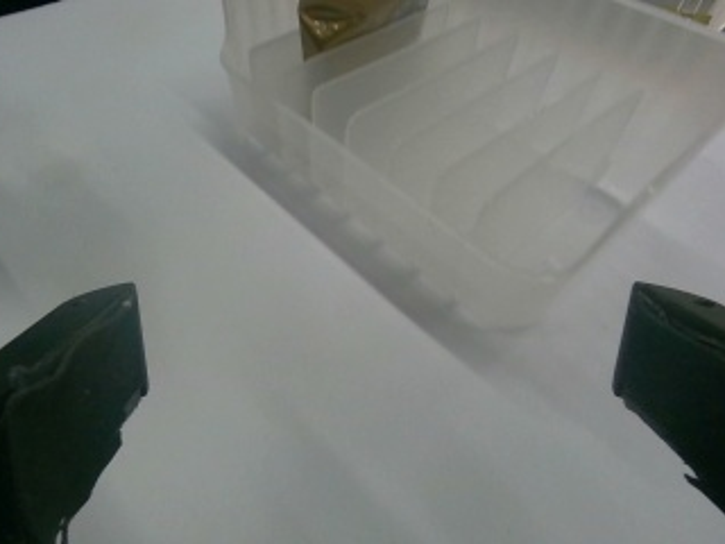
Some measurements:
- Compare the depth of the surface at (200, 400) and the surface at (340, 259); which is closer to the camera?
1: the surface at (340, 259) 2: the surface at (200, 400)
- 2
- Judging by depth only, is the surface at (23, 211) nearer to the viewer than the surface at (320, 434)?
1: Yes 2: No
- 2
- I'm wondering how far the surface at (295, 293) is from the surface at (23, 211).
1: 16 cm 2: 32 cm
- 1
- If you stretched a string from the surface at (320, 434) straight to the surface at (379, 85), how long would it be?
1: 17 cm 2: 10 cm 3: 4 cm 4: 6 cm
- 1
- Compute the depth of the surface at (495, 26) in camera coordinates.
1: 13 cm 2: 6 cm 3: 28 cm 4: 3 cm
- 3
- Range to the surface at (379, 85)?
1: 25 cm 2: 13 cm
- 1
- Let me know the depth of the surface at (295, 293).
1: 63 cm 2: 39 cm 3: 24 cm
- 3
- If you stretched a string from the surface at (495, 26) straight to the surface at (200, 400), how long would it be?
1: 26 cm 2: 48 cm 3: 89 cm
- 1
